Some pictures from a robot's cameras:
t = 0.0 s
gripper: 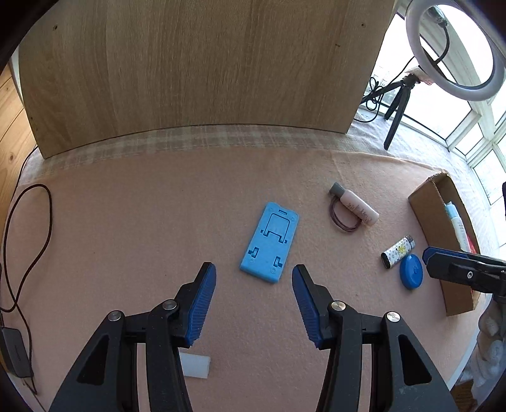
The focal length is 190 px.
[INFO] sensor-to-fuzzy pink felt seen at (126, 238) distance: 6.3in
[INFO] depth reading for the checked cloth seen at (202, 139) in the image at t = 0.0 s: 9.2in
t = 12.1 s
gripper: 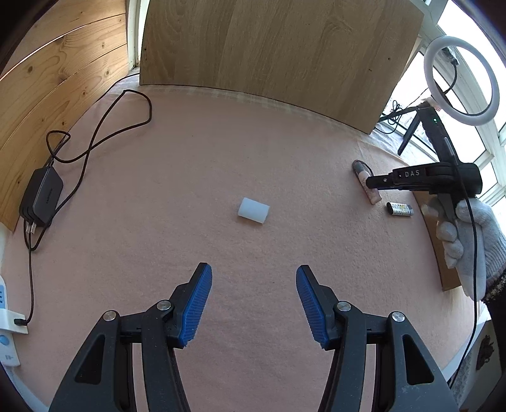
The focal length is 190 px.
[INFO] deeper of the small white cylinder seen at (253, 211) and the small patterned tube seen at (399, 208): the small patterned tube
